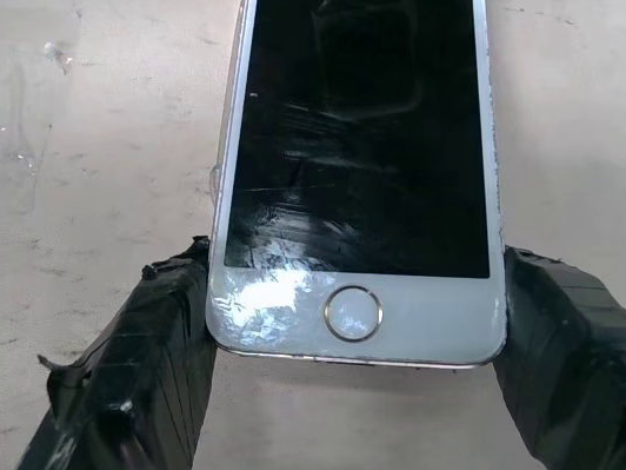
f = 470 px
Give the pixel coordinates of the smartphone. (x=360, y=120)
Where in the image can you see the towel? no towel in this image
